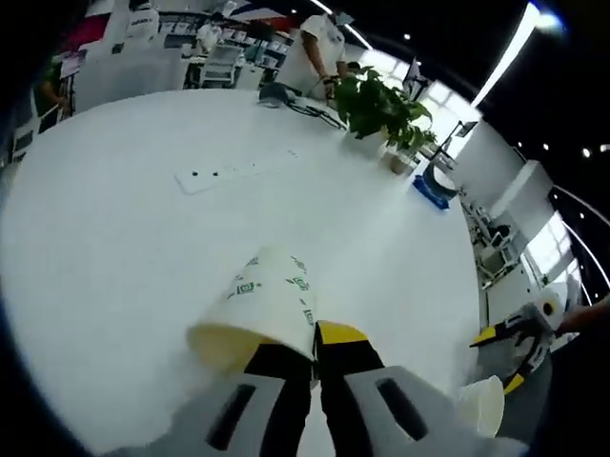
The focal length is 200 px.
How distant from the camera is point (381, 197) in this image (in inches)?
19.67

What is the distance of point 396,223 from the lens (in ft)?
1.448

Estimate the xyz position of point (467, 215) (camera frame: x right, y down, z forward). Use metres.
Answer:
(3.533, -0.287, 3.479)

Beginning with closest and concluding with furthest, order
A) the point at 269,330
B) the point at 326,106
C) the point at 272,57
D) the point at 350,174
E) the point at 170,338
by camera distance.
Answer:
the point at 269,330, the point at 170,338, the point at 350,174, the point at 326,106, the point at 272,57

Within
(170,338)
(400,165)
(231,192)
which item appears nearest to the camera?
(170,338)

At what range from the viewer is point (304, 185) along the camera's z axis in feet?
1.277

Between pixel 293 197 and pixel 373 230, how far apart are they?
16.6 centimetres

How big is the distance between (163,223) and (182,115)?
0.402 meters

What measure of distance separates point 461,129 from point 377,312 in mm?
3186

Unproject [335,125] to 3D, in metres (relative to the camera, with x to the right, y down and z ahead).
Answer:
(0.118, -0.476, 0.839)

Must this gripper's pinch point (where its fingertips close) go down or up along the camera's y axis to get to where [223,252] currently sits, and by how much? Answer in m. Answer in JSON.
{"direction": "up", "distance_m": 0.022}

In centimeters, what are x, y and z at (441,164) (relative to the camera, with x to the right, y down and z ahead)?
(222.9, -108.1, 273.6)

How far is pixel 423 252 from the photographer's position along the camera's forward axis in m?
0.406

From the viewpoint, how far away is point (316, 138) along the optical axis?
613mm

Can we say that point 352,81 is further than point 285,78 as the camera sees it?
No

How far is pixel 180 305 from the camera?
16.2cm

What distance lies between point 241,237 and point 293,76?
1409 millimetres

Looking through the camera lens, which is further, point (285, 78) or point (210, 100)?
point (285, 78)

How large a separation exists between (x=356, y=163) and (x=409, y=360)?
1.798 feet

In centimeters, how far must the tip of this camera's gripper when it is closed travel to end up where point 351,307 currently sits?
14.1

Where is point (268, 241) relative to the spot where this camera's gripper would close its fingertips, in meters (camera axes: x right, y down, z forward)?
(-0.052, -0.033, 0.138)

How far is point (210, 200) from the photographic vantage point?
0.267 meters

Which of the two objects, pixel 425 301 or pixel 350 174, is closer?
pixel 425 301

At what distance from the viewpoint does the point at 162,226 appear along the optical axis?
0.679ft

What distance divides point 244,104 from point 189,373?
79.4 centimetres

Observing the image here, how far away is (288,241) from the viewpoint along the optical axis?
10.89 inches

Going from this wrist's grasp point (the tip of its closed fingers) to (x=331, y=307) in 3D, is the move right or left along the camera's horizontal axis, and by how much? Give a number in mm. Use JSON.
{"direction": "right", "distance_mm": 29}
